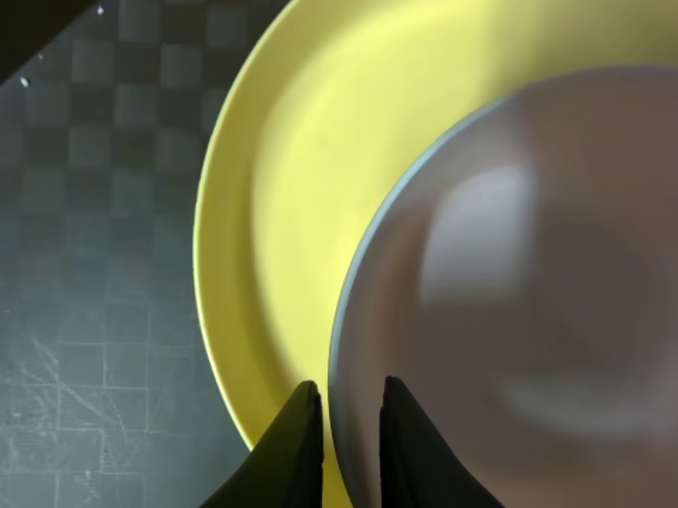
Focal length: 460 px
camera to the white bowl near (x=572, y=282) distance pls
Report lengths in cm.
11.2 cm

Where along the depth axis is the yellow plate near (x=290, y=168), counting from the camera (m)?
0.128 m

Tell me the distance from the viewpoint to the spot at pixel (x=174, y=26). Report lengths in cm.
13.2 cm

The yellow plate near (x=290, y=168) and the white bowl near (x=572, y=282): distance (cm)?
7.9 cm

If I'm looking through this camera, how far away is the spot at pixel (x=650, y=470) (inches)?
4.4 in

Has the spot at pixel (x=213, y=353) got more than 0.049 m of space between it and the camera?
yes

